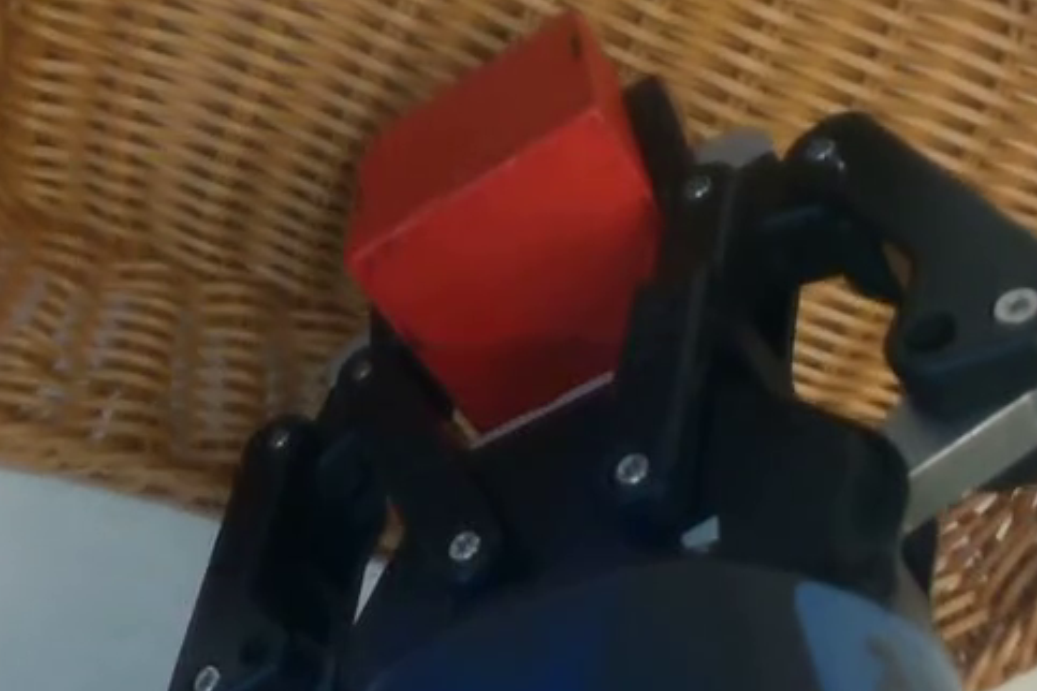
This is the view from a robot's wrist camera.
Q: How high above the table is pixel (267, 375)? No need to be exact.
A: Around 4cm.
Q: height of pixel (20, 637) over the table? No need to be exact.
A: Around 0cm.
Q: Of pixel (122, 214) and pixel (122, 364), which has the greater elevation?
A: Pixel (122, 364).
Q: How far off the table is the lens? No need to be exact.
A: Around 28cm.
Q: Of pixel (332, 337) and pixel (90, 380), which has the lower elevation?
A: Pixel (332, 337).
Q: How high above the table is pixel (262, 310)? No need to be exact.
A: Around 2cm.
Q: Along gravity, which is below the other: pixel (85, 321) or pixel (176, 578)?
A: Pixel (176, 578).
